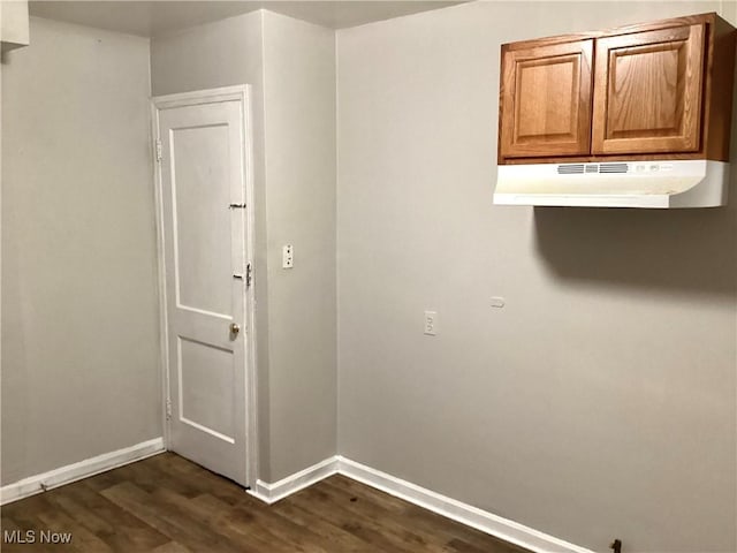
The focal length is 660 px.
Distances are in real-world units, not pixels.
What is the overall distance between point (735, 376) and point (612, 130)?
3.35 feet

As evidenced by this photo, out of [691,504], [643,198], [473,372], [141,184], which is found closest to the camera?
[643,198]

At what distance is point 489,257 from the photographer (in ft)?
10.0

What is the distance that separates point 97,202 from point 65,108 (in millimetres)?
515

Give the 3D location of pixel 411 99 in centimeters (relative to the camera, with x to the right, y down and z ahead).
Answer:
(21, -87, 326)

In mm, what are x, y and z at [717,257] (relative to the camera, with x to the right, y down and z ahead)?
(1278, -70, 2408)

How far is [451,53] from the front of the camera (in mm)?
3086

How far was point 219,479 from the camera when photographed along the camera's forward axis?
3711 millimetres

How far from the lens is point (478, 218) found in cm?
307

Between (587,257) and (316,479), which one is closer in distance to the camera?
(587,257)

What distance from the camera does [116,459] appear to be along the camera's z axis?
3.87 m

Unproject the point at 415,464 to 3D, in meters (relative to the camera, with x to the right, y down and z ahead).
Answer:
(0.25, 0.99, 3.47)

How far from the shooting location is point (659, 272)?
2549mm

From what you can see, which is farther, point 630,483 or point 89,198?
point 89,198

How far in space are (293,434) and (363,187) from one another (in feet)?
4.56

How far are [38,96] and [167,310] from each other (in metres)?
1.36

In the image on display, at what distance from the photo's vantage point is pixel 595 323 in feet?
9.00

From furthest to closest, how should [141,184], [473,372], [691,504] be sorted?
1. [141,184]
2. [473,372]
3. [691,504]

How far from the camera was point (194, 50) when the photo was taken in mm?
3533

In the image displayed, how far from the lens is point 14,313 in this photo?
3375 millimetres

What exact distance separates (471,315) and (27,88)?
2493 millimetres

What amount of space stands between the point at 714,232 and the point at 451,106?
1291mm
